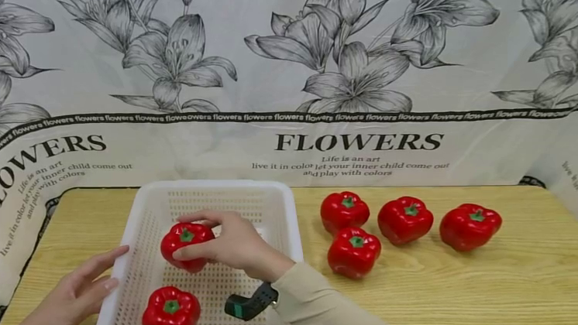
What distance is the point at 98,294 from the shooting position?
0.441 metres

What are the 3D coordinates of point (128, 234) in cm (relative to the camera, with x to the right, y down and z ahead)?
(-24.6, 12.4, 53.9)

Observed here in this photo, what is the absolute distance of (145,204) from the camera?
60.4 cm

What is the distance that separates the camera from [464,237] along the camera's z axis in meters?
0.661

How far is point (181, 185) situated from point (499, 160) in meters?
0.606

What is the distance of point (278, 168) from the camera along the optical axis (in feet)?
2.483

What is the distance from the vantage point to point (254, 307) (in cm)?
40.9

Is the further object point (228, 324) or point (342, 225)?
point (342, 225)

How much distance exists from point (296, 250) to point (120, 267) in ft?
0.835

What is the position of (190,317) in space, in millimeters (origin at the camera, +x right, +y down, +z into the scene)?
(-127, 227, 463)

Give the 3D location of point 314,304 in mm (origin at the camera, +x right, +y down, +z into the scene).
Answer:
(28, 168, 397)

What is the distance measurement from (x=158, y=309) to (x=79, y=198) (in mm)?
384

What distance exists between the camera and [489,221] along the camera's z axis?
25.63 inches

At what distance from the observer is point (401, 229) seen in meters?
0.655

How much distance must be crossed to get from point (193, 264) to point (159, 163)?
0.927 feet

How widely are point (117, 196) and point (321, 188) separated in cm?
42.8

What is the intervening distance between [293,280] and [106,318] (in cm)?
24.7

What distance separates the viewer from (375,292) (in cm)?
62.5

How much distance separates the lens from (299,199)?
774 mm
